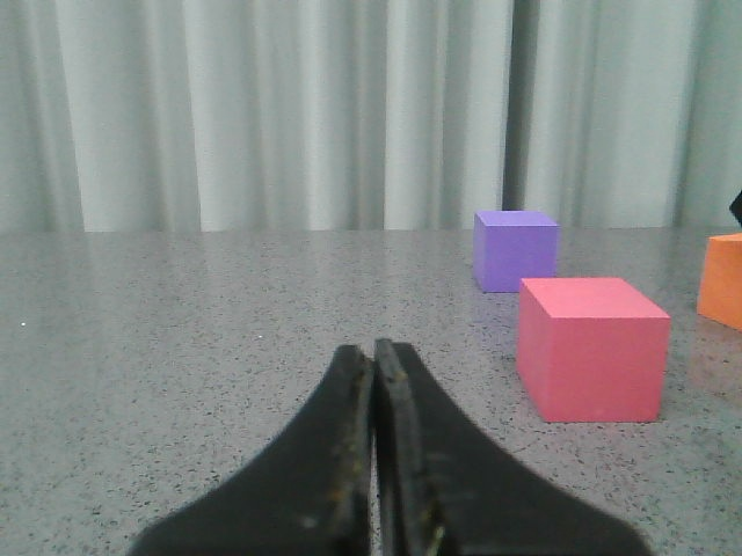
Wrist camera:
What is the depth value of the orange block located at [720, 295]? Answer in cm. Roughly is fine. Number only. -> 43
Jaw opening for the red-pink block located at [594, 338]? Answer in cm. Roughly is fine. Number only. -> 8
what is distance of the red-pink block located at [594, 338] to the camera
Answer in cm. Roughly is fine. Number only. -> 29
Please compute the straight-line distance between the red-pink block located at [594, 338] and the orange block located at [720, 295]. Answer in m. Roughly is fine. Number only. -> 0.20
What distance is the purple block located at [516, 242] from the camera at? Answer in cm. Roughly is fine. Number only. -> 48
